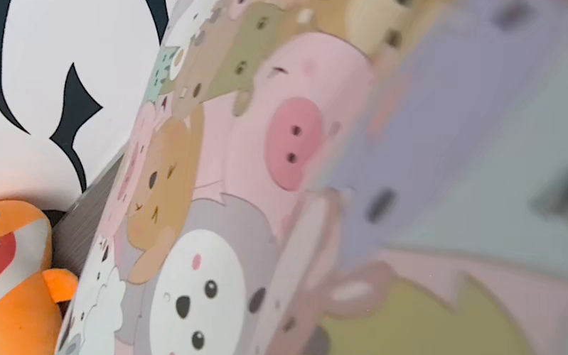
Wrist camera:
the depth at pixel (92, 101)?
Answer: Roughly 454 millimetres.
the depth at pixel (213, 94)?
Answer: Roughly 188 millimetres.
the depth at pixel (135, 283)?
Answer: Roughly 190 millimetres.
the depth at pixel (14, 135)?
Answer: Roughly 450 millimetres.
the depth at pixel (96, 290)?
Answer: Roughly 215 millimetres.
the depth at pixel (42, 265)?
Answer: Roughly 481 millimetres.
